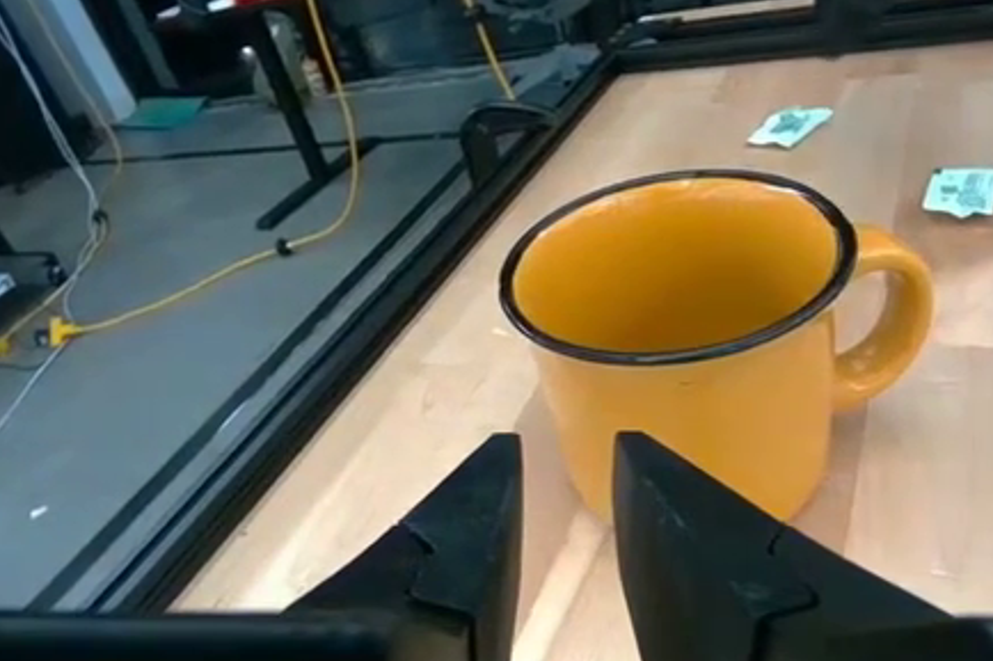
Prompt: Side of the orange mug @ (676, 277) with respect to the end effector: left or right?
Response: Right

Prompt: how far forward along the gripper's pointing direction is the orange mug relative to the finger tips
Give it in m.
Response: 0.187m

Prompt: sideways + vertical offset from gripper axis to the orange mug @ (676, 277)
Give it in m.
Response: Right: 0.058m, then down: 0.021m

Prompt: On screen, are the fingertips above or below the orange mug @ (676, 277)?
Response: Below

